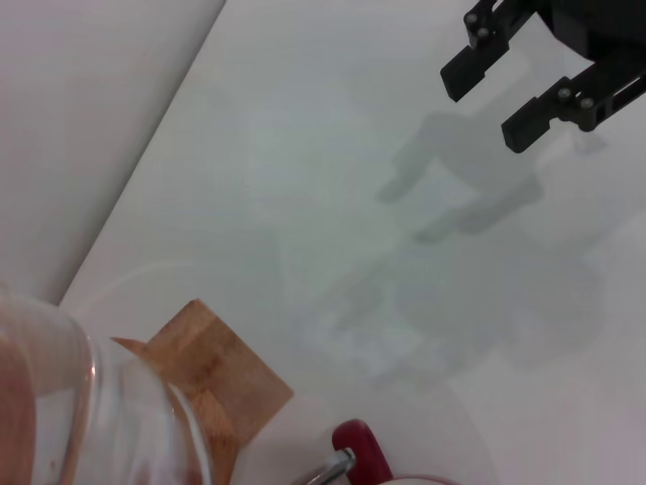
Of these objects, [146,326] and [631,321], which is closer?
[631,321]

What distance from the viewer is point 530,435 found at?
30.8 cm

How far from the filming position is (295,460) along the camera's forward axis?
0.328 m

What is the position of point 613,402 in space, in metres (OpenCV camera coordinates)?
(0.147, 0.078, 0.307)

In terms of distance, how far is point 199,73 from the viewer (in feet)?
1.541

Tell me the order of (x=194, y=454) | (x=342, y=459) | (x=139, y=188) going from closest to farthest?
1. (x=194, y=454)
2. (x=342, y=459)
3. (x=139, y=188)

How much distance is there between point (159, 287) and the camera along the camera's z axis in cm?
39.3

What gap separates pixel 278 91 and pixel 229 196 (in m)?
0.090

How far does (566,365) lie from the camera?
319 millimetres

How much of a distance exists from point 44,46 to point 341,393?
0.880 feet

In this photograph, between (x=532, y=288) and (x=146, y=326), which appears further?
(x=146, y=326)

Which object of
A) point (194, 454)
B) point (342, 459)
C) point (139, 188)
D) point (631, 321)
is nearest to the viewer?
point (194, 454)

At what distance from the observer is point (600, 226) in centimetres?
34.8

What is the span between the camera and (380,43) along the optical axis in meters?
0.443

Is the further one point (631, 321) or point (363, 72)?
point (363, 72)

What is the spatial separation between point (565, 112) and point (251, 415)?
206 mm

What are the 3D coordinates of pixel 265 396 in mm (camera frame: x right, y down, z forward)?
(-26, 78, 318)

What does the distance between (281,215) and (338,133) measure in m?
0.070

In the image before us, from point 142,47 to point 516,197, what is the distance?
10.86 inches

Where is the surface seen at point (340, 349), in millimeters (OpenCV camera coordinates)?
(14, 59, 349)

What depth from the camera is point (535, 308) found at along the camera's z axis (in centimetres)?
33.5

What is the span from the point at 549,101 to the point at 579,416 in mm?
161

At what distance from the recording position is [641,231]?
34.2 cm
